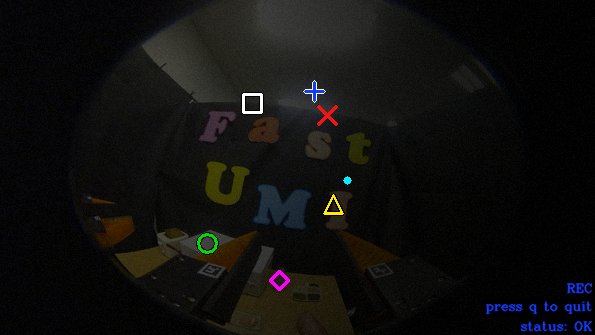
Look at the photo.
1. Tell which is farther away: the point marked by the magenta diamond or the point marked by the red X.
The point marked by the red X.
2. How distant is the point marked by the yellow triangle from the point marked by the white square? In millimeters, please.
1059 mm.
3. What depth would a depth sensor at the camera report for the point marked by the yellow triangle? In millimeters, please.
893 mm.
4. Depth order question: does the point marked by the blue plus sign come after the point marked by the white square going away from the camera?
Yes.
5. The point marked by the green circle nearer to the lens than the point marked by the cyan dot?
Yes.
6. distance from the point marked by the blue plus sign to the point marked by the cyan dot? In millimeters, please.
2231 mm.
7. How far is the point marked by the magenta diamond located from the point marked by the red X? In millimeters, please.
1232 mm.
